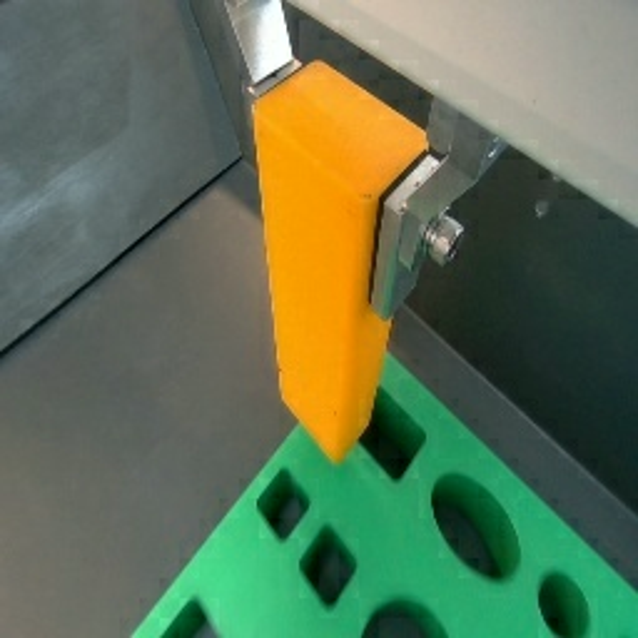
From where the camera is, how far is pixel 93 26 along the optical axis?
1.320ft

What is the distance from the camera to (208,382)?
1.137 feet

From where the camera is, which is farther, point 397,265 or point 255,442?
point 255,442

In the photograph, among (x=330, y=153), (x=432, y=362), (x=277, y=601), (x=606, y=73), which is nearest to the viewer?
(x=606, y=73)

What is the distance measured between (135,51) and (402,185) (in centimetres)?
42.4

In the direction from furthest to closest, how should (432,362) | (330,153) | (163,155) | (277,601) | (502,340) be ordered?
1. (163,155)
2. (432,362)
3. (502,340)
4. (277,601)
5. (330,153)

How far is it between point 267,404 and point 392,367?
110 millimetres

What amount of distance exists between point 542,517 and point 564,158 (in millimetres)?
226

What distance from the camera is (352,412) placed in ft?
0.617

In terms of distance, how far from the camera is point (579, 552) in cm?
22.8

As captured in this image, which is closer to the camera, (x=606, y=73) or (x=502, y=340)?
(x=606, y=73)

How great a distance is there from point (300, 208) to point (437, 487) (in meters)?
0.200

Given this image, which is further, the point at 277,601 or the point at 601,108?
the point at 277,601

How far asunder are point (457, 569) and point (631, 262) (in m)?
0.176

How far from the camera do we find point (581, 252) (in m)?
0.254

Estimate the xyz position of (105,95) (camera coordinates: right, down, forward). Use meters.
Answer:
(-0.218, -0.177, 0.408)

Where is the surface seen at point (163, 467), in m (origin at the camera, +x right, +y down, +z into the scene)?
(-0.121, 0.091, 0.315)

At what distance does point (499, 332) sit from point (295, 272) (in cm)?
22.6

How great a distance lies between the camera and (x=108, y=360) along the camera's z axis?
36.3 cm

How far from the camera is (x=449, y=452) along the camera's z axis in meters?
0.259

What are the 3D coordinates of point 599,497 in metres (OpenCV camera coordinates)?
(0.214, 0.100, 0.287)

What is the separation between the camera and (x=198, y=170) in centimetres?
44.8

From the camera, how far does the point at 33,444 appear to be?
331 mm
